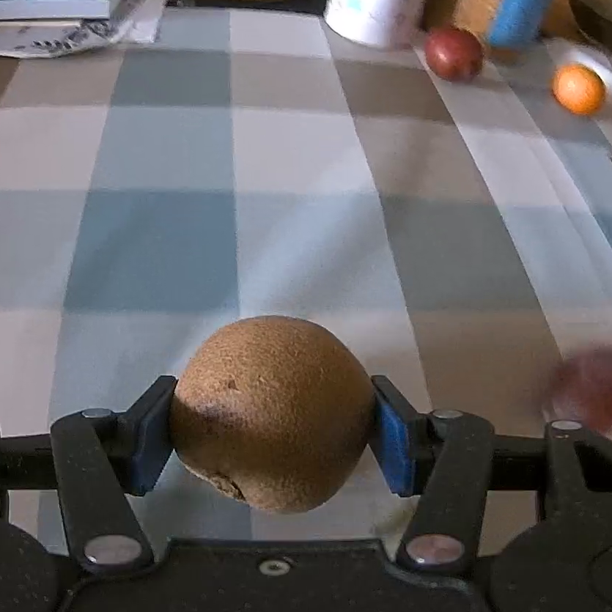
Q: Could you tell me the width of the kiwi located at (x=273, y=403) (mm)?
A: 47
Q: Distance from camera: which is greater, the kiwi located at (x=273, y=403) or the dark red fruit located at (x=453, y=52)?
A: dark red fruit
